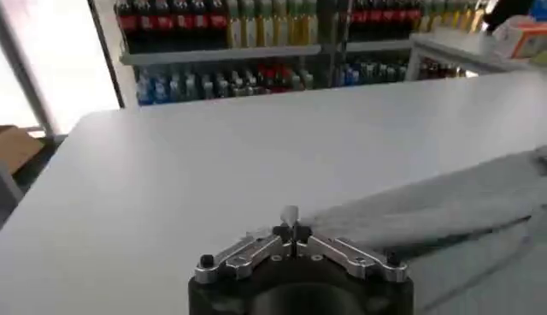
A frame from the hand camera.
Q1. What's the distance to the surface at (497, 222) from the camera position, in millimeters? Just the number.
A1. 281

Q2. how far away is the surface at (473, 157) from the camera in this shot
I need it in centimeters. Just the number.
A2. 41.5

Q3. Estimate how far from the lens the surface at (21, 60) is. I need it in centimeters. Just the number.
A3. 158.8

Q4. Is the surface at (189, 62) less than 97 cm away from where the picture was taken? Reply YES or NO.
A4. NO

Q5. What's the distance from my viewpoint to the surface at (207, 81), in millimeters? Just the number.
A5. 1347

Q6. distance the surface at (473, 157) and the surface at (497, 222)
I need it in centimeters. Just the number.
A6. 16.6

